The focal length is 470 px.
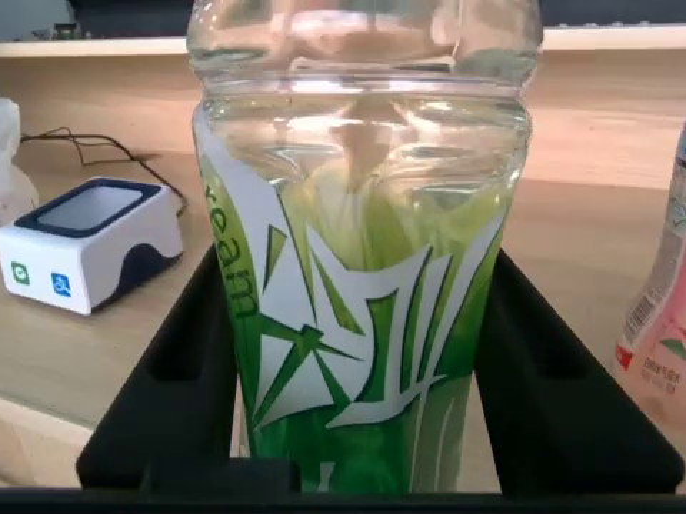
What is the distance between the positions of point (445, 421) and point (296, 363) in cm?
3.7

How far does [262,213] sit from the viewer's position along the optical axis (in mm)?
76

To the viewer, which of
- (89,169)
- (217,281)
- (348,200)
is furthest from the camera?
(89,169)

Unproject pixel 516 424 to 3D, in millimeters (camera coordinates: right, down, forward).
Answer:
(30, 30, 85)

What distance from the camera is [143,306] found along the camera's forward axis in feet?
1.16

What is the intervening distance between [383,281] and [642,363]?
22.3cm

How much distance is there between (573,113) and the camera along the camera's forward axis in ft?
1.82

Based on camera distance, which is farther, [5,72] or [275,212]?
[5,72]

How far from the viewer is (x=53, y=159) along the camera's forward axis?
74.2 cm

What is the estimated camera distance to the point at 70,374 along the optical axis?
28.6cm

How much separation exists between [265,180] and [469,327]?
0.05 metres

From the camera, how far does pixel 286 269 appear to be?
7.8cm

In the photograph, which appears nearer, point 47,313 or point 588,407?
point 588,407

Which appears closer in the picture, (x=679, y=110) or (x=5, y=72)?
(x=679, y=110)

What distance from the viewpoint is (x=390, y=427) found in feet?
0.29

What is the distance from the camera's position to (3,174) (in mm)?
464

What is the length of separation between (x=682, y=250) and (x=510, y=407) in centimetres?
17.8

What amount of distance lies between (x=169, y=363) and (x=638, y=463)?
2.97 inches

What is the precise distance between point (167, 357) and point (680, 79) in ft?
2.01

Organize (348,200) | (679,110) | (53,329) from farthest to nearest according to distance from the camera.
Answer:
(679,110) > (53,329) > (348,200)

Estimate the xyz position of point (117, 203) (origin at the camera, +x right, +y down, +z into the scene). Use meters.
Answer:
(-0.185, -0.044, 0.376)

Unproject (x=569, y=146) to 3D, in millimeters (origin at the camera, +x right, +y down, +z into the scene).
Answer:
(269, -132, 575)

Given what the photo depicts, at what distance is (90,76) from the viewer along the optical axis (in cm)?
74.6
